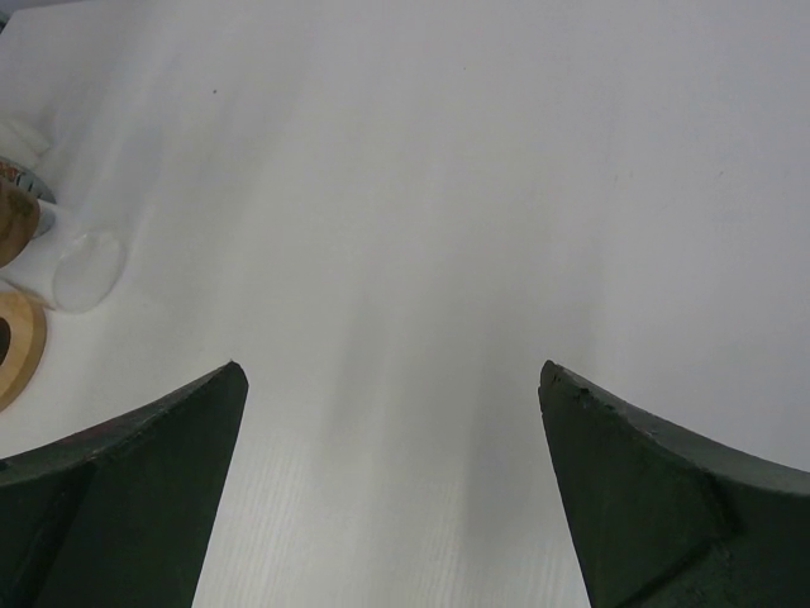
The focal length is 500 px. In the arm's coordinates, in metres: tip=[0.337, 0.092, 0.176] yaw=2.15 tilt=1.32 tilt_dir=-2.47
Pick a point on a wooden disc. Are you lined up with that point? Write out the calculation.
Wooden disc: pixel (23, 329)
Spot straight below the gripper: (481, 453)
Error right in the picture ≈ -0.399 m
Error up in the picture ≈ 0.120 m
Picture right, in the arm's axes = (cos(yaw), sin(yaw)) = (cos(2.15), sin(2.15)) = (-0.547, 0.837)
Picture up, in the arm's axes = (-sin(yaw), cos(yaw)) = (-0.837, -0.547)
Move = error right * picture right + error up * picture up = -0.399 * (-0.547, 0.837) + 0.120 * (-0.837, -0.547) = (0.118, -0.400) m
Goal = tip + move = (0.337, 0.092) + (0.118, -0.400) = (0.455, -0.308) m
Length of the move = sqrt(0.118^2 + (-0.400)^2) = 0.417 m
Lined up (within 0.02 m)? 0.417 >= 0.02, so no
